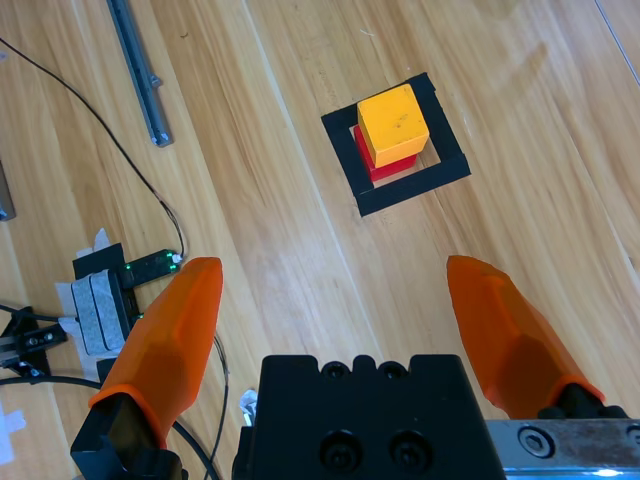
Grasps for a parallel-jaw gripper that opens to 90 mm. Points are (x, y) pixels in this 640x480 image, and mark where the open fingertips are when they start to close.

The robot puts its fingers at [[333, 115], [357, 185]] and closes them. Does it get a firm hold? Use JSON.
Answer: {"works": false, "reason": "slips"}

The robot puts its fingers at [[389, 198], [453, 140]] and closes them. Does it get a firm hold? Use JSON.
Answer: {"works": false, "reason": "slips"}

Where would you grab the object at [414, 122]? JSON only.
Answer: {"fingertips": [[352, 148], [429, 119]]}

